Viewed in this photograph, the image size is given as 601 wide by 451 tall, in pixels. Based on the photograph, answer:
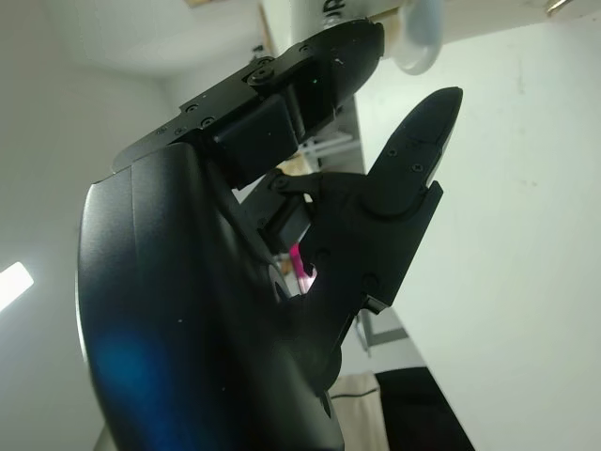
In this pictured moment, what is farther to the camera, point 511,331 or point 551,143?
point 511,331

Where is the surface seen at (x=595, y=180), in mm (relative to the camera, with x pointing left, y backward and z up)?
(-188, -168, 23)

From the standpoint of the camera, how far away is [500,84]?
0.22 m

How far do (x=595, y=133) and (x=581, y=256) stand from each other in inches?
3.30

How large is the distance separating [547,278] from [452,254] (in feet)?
0.45

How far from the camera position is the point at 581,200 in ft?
0.59

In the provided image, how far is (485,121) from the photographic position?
0.806 ft

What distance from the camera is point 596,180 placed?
167mm

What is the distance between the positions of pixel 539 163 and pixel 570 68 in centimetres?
6.5

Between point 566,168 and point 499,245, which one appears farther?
point 499,245

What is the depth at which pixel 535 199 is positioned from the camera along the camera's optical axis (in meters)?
0.22

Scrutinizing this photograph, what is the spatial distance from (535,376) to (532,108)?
0.811ft

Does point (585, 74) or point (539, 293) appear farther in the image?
point (539, 293)

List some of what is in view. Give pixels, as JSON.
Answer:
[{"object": "knob", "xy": [418, 38]}]

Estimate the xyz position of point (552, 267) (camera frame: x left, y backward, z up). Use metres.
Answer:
(-0.203, -0.216, -0.038)

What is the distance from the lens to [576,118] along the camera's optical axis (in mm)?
170

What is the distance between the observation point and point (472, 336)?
364 millimetres

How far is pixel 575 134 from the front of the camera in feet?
0.57
